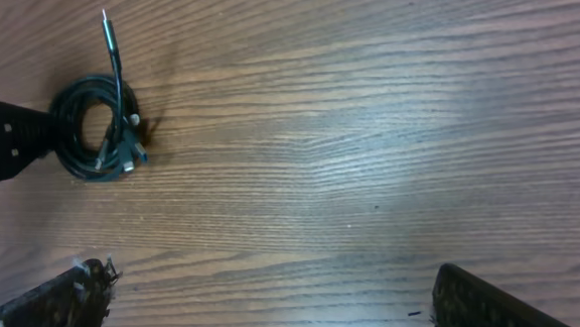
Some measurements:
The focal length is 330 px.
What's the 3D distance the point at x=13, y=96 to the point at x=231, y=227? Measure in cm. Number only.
31.8

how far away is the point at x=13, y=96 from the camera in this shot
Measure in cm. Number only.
36.7

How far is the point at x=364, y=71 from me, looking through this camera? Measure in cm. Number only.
24.9

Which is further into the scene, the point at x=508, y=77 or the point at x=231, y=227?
point at x=231, y=227

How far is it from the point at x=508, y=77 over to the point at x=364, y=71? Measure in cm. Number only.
9.4

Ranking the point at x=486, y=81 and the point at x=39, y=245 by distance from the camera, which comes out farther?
point at x=39, y=245

